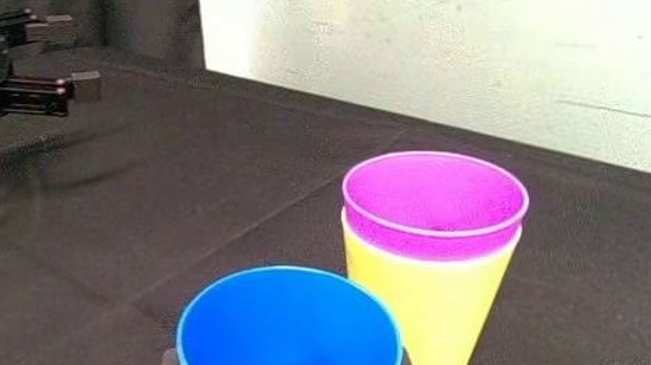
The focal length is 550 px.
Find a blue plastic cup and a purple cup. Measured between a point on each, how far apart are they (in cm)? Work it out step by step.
Blue plastic cup: pixel (289, 350), depth ≈ 19.5 cm
Purple cup: pixel (421, 204), depth ≈ 22.9 cm
Difference across the image ≈ 8.0 cm
Depth difference = 22.9 - 19.5 = 3.4 cm
Straight-line distance = √(difference across the image² + depth difference²) = √(8.0² + 3.4²) = 8.7 cm
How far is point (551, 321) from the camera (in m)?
0.268
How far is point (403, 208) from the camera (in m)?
0.230
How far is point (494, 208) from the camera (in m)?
0.204
